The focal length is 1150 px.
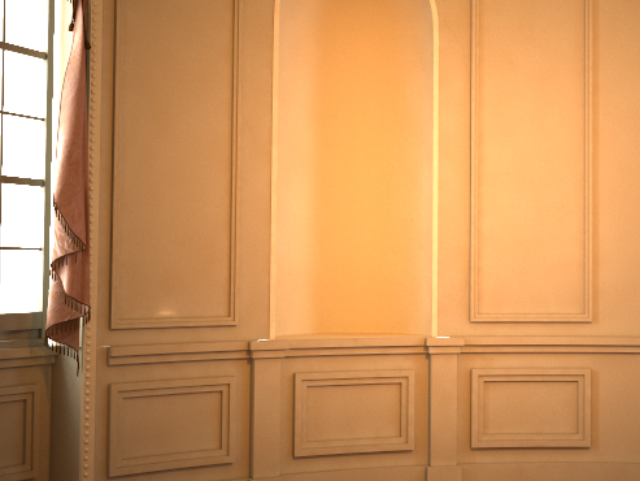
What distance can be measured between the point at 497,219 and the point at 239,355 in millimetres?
1650

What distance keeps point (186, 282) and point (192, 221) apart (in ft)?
1.03

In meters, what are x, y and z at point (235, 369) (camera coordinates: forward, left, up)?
(6.13, 0.43, -0.67)

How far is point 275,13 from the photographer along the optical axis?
6.25 m

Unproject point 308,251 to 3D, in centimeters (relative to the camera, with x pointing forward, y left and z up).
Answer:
(676, 6, -6)

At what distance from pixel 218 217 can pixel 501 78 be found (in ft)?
5.95

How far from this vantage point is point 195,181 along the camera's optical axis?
603 centimetres

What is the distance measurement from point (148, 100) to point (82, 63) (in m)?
0.42

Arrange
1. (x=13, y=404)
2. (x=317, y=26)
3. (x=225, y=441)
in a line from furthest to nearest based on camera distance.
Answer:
(x=317, y=26) → (x=225, y=441) → (x=13, y=404)

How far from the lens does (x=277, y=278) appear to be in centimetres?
653

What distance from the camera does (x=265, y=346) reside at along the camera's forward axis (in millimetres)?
6114

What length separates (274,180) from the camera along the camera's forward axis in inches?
245

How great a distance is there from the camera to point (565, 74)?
652cm

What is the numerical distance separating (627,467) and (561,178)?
66.2 inches

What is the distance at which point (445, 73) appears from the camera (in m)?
6.51

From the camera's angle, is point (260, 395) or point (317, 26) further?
point (317, 26)

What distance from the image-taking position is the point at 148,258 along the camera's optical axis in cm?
588

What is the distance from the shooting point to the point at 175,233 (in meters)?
5.97

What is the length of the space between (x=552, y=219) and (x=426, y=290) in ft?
2.73

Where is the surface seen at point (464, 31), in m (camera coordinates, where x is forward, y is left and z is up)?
(6.53, -0.82, 1.19)

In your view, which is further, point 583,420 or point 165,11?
point 583,420

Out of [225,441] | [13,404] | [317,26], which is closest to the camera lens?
[13,404]
